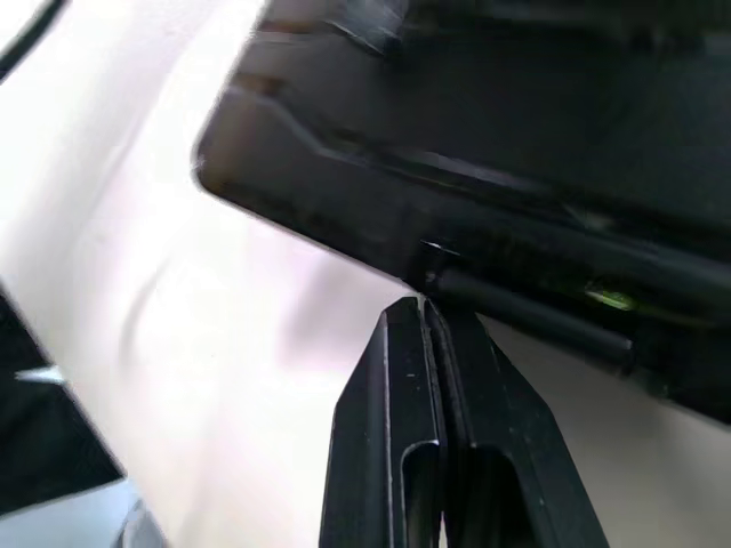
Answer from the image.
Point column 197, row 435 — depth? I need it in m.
0.143
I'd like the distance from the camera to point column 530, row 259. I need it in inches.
2.7
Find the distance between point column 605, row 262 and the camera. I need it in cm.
6.5
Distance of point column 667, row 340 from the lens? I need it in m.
0.062
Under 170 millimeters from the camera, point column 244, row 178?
yes
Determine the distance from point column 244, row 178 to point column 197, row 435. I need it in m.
0.092
